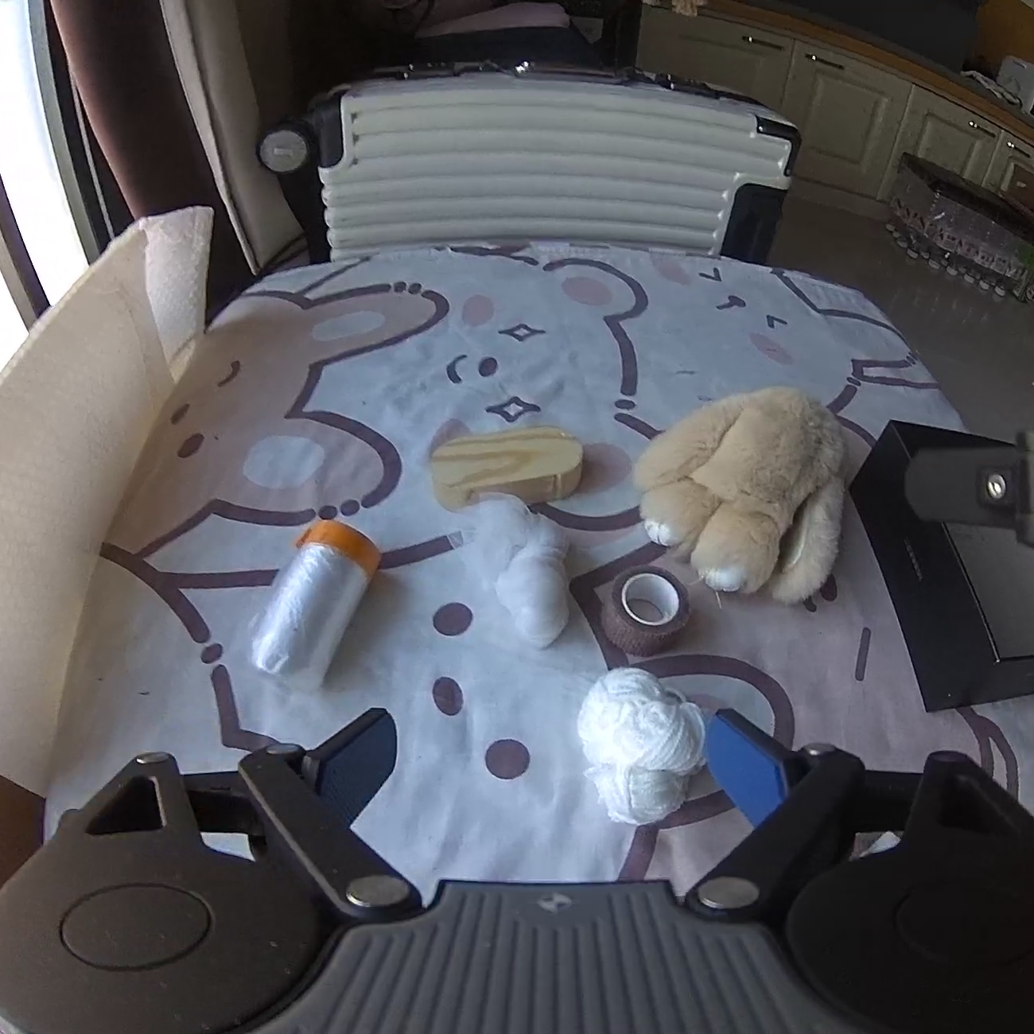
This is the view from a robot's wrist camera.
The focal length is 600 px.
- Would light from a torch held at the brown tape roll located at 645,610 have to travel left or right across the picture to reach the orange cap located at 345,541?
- left
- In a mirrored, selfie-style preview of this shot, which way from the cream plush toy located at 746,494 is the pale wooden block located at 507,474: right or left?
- right
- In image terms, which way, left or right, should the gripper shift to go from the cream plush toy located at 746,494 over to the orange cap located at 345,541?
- left
